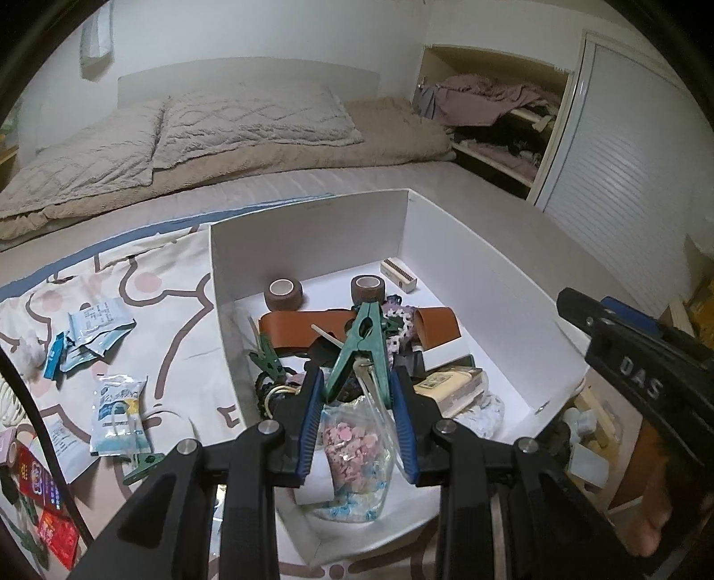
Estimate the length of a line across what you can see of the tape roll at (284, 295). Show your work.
Physical size ≈ 4.6 cm
Edge pixels: (264, 295), (302, 294)
Size in the image = √((302 − 264)² + (295 − 294)²) = 38 px
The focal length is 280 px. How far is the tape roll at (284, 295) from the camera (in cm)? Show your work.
Depth = focal length × physical size ÷ size in the image = 280 × 4.6 ÷ 38 = 33.9 cm
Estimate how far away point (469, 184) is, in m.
0.884
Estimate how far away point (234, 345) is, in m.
0.201
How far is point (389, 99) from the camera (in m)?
1.042
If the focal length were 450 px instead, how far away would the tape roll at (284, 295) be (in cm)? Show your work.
Depth = focal length × physical size ÷ size in the image = 450 × 4.6 ÷ 38 = 54.5 cm
